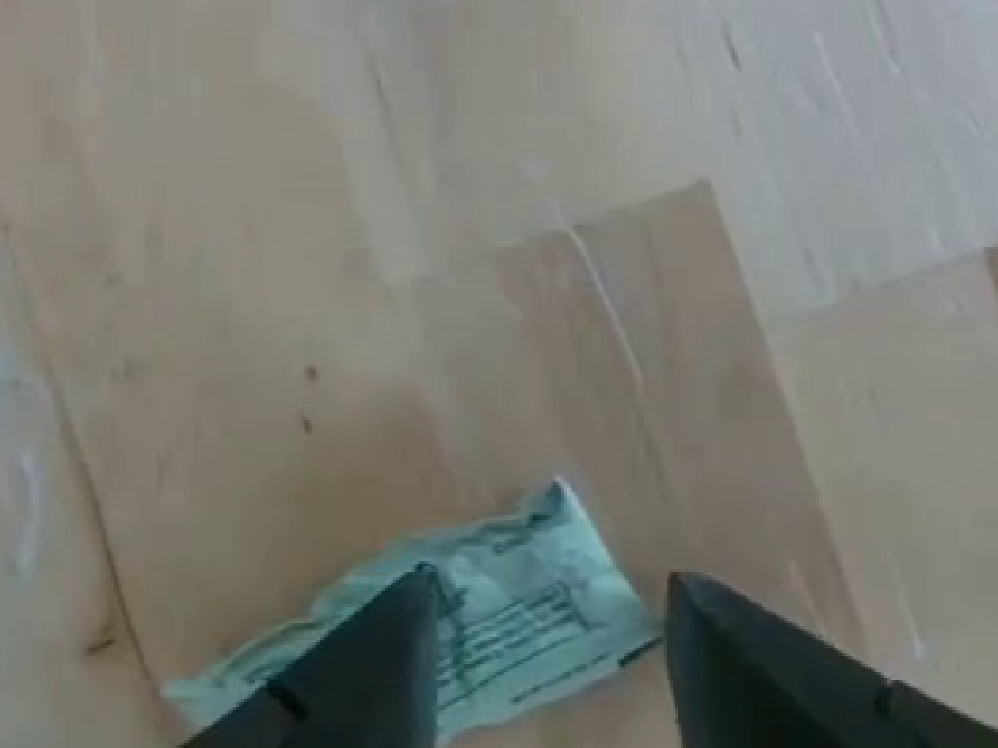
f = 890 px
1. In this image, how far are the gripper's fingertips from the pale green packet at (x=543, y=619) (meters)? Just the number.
0.004
